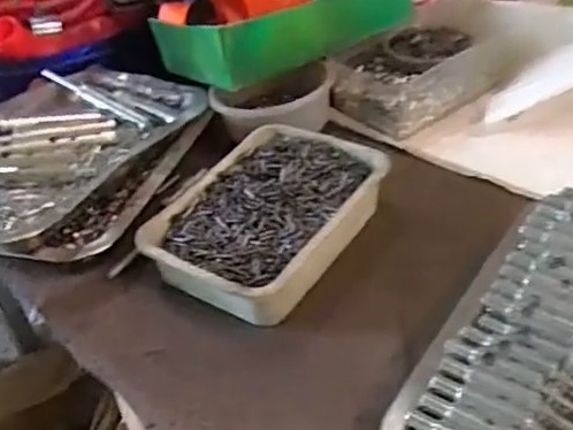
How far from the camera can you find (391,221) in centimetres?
50.7

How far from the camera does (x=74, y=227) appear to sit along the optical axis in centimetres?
51.3

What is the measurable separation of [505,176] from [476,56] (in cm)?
13.7

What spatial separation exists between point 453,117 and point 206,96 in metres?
0.225

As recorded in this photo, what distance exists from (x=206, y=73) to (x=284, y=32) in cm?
22.8

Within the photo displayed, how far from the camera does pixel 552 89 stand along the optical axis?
1.783 feet

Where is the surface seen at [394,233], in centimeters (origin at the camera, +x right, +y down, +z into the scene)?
(8.2, 1.4, 49.6)

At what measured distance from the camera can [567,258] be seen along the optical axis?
1.241 feet

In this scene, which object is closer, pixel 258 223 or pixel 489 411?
pixel 489 411

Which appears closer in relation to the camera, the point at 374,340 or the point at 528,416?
the point at 528,416

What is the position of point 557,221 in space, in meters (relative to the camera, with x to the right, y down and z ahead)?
(0.167, 0.004, 0.402)

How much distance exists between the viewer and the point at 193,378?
0.417 metres

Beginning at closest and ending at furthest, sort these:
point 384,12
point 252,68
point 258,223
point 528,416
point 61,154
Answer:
point 528,416
point 258,223
point 61,154
point 252,68
point 384,12

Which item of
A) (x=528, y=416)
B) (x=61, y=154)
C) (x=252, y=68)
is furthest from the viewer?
(x=252, y=68)

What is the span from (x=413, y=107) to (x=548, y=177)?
0.129 meters

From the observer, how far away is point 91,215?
524 millimetres

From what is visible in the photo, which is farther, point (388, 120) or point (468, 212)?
point (388, 120)

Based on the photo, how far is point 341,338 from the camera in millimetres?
436

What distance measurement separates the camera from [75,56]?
2.186ft

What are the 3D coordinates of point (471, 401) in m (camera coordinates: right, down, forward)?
(0.093, 0.094, 0.328)

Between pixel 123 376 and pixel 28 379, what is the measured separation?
0.600m

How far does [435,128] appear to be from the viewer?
1.914 ft

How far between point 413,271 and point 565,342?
0.140m
